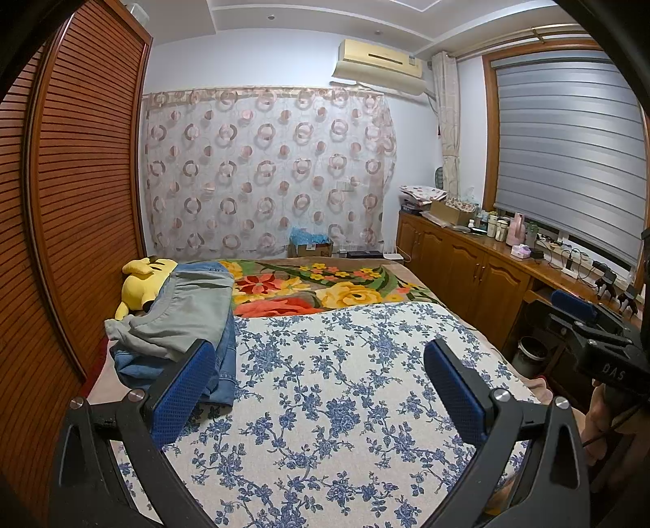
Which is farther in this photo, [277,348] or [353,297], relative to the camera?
[353,297]

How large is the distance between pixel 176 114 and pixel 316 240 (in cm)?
162.1

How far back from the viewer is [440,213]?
1786 mm

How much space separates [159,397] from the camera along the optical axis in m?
0.064

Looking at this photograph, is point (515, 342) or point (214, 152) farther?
point (214, 152)

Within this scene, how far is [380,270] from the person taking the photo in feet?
4.794

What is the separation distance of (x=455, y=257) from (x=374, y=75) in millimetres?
1582

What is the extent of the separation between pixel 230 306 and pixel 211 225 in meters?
1.763

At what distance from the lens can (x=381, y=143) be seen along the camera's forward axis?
6.387ft

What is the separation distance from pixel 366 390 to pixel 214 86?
2.238m

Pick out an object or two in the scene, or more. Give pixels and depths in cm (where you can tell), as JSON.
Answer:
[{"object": "blue-flowered bedspread", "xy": [345, 386], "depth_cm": 35.1}, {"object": "yellow plush toy", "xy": [142, 280], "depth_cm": 83.6}, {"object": "bright floral blanket", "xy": [325, 288], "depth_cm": 120.7}, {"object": "slatted wooden wardrobe", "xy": [81, 183]}, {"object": "bin", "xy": [532, 349]}]

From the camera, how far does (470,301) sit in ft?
4.811

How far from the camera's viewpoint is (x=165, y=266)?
3.331 feet

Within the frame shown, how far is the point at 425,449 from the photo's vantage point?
0.791 feet

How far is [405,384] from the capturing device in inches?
13.92

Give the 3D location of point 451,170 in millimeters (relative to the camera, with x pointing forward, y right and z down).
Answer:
(1830, 1152, -901)

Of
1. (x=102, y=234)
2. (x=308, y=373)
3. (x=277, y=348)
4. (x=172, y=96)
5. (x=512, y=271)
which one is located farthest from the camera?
(x=172, y=96)

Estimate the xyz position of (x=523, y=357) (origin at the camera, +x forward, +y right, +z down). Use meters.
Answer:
(1.145, 1.313, 0.529)
